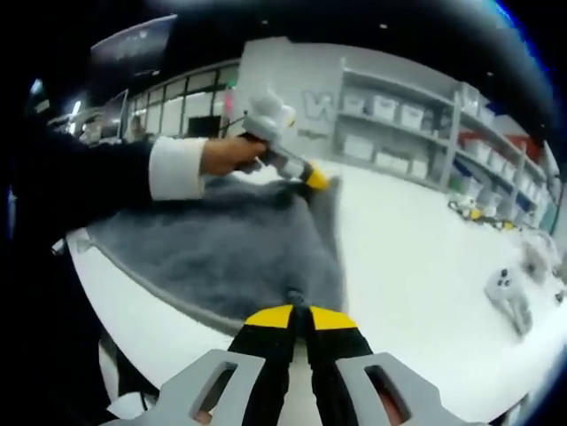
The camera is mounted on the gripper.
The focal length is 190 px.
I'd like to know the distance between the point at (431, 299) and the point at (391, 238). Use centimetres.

14.1

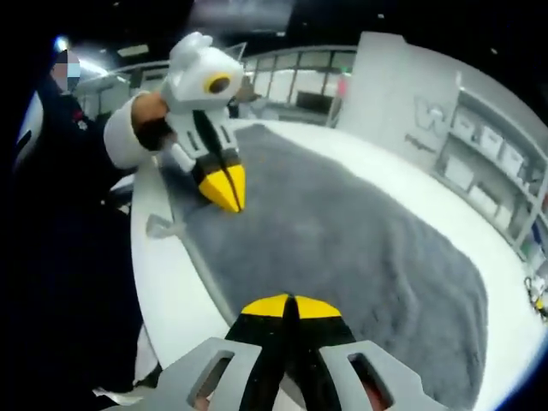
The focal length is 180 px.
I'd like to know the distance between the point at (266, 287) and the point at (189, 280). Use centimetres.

5.9

